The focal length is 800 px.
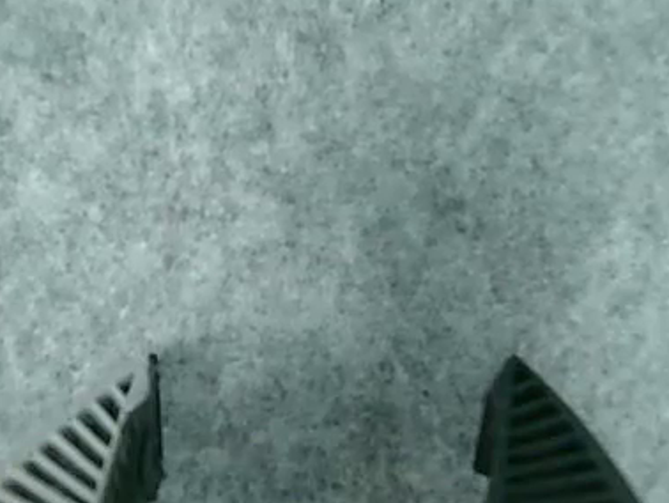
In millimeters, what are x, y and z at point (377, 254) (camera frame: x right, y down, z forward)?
(7, 0, 129)

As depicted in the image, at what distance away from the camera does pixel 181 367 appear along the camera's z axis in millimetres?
121

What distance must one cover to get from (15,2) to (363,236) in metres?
0.06

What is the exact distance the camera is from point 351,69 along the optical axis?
4.84 inches

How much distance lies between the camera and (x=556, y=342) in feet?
0.46

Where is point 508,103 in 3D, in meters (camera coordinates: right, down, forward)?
(0.027, -0.023, 0.132)

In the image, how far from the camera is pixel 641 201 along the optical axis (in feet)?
0.46

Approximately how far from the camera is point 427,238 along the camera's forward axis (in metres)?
0.13

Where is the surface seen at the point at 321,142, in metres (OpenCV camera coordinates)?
(-0.002, -0.017, 0.123)

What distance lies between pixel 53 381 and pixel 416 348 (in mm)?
58

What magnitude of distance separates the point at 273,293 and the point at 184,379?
1.9 cm

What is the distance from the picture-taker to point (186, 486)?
124 mm

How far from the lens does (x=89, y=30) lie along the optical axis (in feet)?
0.36

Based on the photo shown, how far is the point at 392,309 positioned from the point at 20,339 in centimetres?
5.8

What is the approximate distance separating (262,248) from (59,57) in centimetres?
4.0

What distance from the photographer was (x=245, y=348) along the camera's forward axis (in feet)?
0.41

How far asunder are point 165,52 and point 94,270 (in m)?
0.03

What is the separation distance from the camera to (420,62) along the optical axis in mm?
126
